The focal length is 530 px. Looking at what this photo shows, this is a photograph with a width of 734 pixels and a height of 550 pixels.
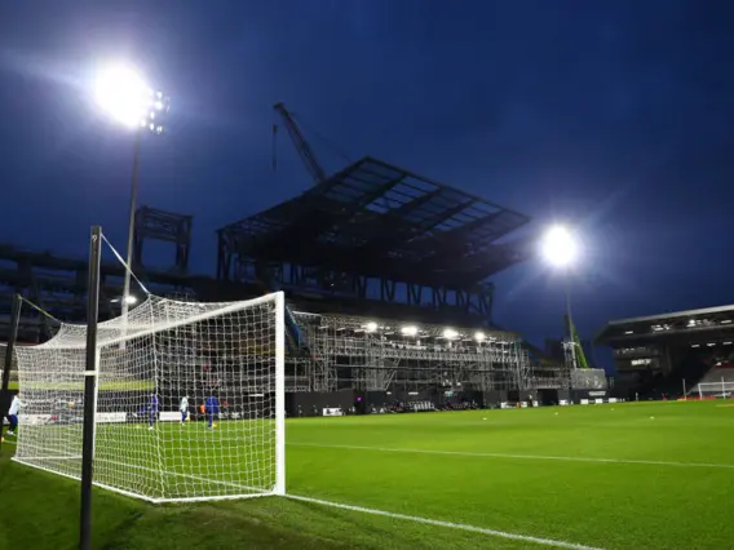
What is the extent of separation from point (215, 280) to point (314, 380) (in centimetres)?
2996

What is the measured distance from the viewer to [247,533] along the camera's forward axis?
4.54 m

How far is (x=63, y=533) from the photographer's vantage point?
534cm

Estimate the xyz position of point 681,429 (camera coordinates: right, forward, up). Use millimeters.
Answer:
(8963, 15290, -4403)

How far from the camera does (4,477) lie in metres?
8.66

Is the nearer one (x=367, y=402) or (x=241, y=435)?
(x=241, y=435)

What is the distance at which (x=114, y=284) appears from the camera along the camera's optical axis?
197 ft

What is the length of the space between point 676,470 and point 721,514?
285 cm

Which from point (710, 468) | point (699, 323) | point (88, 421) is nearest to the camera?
point (88, 421)

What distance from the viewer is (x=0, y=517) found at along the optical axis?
20.7ft

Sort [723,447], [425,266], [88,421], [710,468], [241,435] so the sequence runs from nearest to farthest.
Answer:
[88,421] → [710,468] → [723,447] → [241,435] → [425,266]

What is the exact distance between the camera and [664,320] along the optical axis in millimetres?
62468

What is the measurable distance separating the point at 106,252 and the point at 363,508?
6064cm

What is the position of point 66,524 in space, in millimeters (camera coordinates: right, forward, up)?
(-3252, 5605, -2706)

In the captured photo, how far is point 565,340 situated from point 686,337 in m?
13.4

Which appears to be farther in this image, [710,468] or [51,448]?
[51,448]

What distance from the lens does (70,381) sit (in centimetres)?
1233

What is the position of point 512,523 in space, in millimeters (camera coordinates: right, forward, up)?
(1343, 4917, -2303)

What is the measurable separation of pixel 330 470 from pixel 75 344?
6258 millimetres

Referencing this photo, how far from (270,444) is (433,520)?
7.66 metres

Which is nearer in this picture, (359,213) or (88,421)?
(88,421)

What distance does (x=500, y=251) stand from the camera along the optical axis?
7125cm

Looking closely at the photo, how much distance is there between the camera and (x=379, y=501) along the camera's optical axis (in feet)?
19.8
